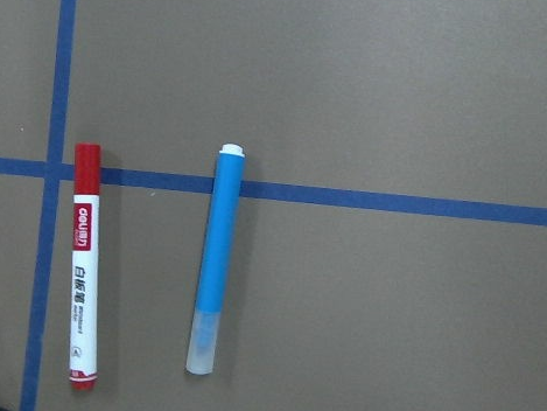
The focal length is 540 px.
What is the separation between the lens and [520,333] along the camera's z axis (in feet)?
1.052

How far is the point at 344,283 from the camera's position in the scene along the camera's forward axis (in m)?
0.323

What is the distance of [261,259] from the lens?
1.065ft

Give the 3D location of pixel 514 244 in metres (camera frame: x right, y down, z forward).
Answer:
(0.139, 0.022, 0.321)

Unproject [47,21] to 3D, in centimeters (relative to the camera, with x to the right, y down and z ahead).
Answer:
(-14.4, -11.7, 33.0)

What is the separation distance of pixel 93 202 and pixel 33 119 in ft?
0.228

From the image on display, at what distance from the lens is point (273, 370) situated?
1.061 ft

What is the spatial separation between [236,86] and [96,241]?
126 mm

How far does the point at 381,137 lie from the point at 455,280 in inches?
3.69

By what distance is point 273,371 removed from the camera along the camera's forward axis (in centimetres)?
32.3

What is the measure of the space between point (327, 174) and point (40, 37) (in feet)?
0.657

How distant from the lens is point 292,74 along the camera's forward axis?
32.6cm

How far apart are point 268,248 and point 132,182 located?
0.305 feet

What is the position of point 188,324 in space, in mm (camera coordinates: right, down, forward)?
(-51, 71, 325)

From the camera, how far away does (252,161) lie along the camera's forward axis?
1.068 feet

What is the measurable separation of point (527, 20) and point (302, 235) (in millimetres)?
183

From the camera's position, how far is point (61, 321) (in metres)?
0.327

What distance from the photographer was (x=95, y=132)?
32.8 centimetres
